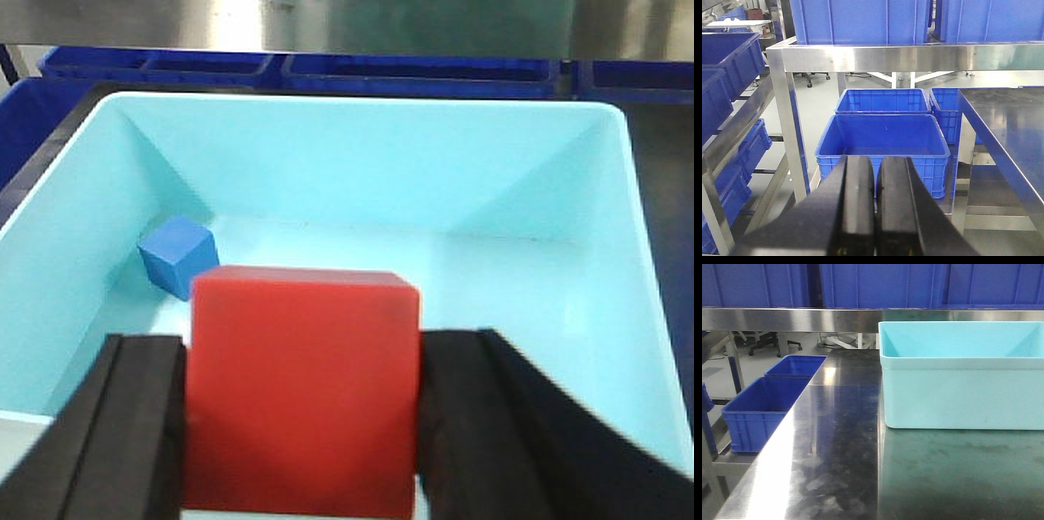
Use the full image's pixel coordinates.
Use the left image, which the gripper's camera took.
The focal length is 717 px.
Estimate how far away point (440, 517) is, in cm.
8.7
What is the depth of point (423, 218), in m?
0.46
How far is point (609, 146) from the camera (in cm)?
38.6
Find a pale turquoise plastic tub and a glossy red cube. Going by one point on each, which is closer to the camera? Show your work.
Pale turquoise plastic tub: at (9, 298), depth ≈ 36.1 cm
Glossy red cube: at (307, 391), depth ≈ 10.4 cm
Comparison: 10.4 < 36.1
Closer: glossy red cube
